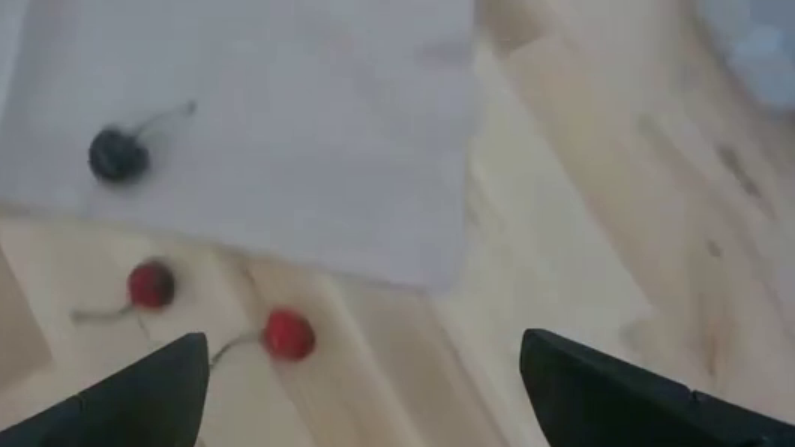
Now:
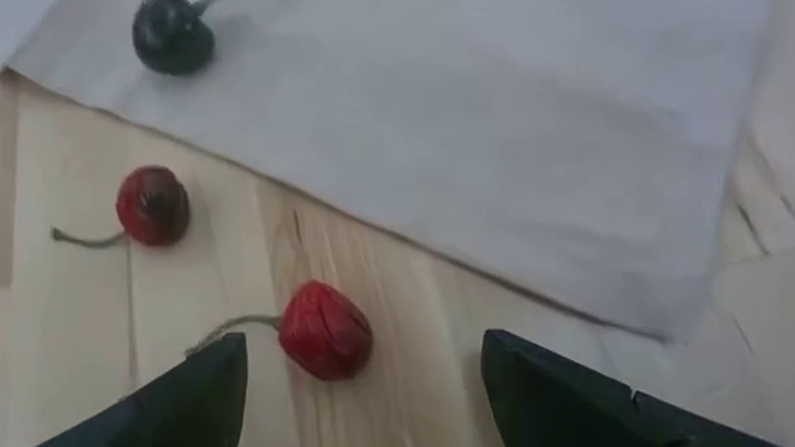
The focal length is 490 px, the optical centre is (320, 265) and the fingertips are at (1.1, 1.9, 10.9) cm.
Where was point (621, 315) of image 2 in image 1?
[418, 279]
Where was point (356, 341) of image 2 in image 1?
[309, 339]
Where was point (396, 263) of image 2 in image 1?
[315, 285]
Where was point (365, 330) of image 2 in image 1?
[310, 330]
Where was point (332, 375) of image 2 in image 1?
[295, 359]
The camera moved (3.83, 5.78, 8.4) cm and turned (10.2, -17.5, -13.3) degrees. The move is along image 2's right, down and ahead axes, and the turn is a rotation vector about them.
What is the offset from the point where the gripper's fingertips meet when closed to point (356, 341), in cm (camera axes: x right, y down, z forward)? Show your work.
In image 1: (309, 339)
Lens distortion: small
With the camera's turn undone = (309, 339) rotated by (-10.2, 17.5, 13.3) degrees = (435, 449)
Disparity in y = 449 - 341 = 108 px
Pixels from centre = 449 - 265 = 184 px
Depth = (focal length * move down - pixels from centre * move ahead) / disparity = (490 * 5.78 - 184 * 8.4) / 108 = (2832.2 - 1545.6) / 108 = 1286.6 / 108 = 11.9 cm
Right of the camera = (x - centre x) * depth / focal length = (356 - 320) * 11.9 / 490 = 0.9 cm
Down from the camera = (y - centre y) * depth / focal length = (341 - 265) * 11.9 / 490 = 1.8 cm
From the fingertips = (right, down, depth) - fingertips = (0.9, 1.8, 11.9) - (1.1, 1.9, 10.9) = (-0.2, -0.1, 1.0) cm
Between the fingers? maybe
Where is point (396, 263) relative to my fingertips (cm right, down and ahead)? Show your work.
In image 1: (315, 285)
Lens distortion: small
With the camera's turn undone = (315, 285) rotated by (-10.2, 17.5, 13.3) degrees = (454, 393)
Disparity in y = 393 - 263 = 130 px
Pixels from centre = 393 - 265 = 128 px
Depth = (focal length * move down - pixels from centre * move ahead) / disparity = (490 * 5.78 - 128 * 8.4) / 130 = (2832.2 - 1075.2) / 130 = 1757 / 130 = 13.5 cm
Right of the camera = (x - centre x) * depth / focal length = (396 - 320) * 13.5 / 490 = 2.1 cm
Down from the camera = (y - centre y) * depth / focal length = (263 - 265) * 13.5 / 490 = -0.1 cm
From the fingertips = (right, down, depth) - fingertips = (2.1, -0.1, 13.5) - (1.1, 1.9, 10.9) = (1.0, -2.0, 2.6) cm
Between the fingers? no
